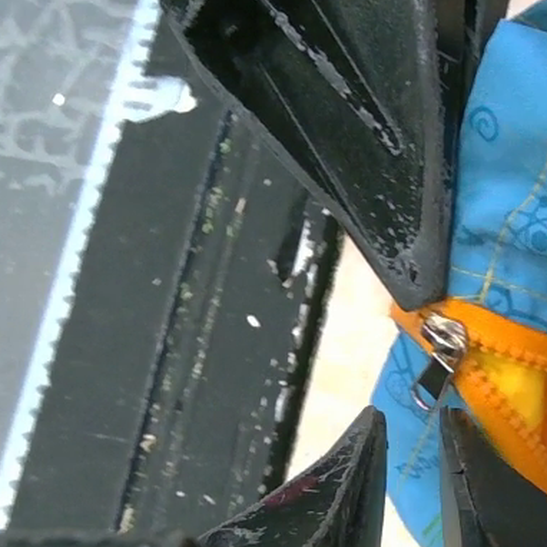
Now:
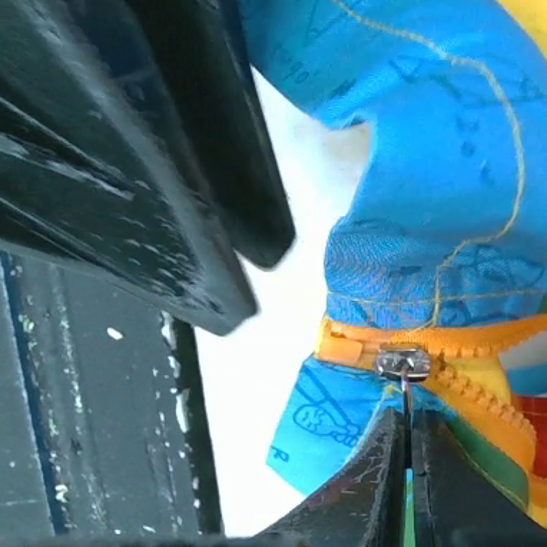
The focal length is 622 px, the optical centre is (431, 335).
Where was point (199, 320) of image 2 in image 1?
[395, 285]
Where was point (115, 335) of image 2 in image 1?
[253, 323]
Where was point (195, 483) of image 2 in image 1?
[268, 470]
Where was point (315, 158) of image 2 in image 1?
hidden
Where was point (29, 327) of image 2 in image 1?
[186, 295]
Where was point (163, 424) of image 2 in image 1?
[262, 409]
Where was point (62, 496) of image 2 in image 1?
[147, 445]
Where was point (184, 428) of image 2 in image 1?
[277, 418]
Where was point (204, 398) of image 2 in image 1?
[304, 396]
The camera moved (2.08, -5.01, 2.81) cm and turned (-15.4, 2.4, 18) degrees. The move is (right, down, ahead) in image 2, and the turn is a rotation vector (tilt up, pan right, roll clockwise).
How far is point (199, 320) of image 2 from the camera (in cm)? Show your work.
Same point in image 1: (395, 285)
Lens distortion: small
With the camera's turn undone = (395, 285) rotated by (15.4, -2.4, -18) degrees = (324, 130)
Shift in y = 130 - 320 = -190 px
Pixels from centre = 130 - 335 = -205 px
Depth = (focal length × move down - pixels from centre × move ahead) / shift = (622 × (-5.01) - (-205) × 2.81) / (-190) = (-3116.22 - (-576.05)) / (-190) = -2540.17 / (-190) = 13.4 cm
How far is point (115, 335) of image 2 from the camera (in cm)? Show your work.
Same point in image 1: (253, 323)
Lens distortion: small
With the camera's turn undone = (253, 323) rotated by (15.4, -2.4, -18) degrees = (197, 216)
Shift in y = 216 - 335 = -119 px
Pixels from centre = 216 - 335 = -119 px
Depth = (focal length × move down - pixels from centre × move ahead) / shift = (622 × (-5.01) - (-119) × 2.81) / (-119) = (-3116.22 - (-334.39)) / (-119) = -2781.83 / (-119) = 23.4 cm
